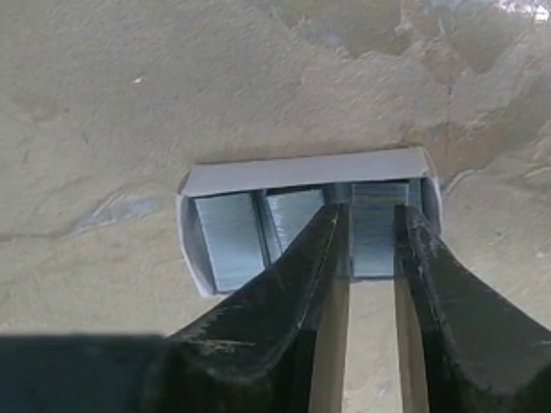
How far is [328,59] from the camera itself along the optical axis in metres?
0.149

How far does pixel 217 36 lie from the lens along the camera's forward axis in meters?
0.149

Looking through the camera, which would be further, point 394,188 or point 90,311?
point 90,311

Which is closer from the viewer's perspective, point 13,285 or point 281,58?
point 281,58

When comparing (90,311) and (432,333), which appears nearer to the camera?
(432,333)

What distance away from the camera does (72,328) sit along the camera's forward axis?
201 mm

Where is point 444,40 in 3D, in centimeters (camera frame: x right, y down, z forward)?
(3.6, -3.5, 14.4)

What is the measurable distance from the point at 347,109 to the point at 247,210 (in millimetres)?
31

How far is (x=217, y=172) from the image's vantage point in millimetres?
164

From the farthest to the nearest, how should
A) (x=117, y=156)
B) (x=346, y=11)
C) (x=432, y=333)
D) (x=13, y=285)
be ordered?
(x=13, y=285) > (x=117, y=156) > (x=346, y=11) > (x=432, y=333)

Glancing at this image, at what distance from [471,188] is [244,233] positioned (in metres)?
0.054

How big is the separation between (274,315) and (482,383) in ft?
0.162

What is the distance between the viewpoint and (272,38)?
0.486ft

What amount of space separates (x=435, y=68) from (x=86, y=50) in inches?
2.94

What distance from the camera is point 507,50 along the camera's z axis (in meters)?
0.144

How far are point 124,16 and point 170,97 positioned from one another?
0.065 feet

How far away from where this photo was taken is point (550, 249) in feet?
0.564

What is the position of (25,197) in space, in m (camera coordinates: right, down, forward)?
(-0.059, -0.003, 0.178)

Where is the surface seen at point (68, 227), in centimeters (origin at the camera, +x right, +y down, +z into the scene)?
(-5.0, 0.5, 18.2)

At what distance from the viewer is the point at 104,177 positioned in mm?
172

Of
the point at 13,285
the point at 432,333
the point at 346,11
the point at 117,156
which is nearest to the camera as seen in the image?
the point at 432,333

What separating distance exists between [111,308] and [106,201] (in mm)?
34

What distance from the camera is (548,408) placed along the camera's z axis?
0.035m
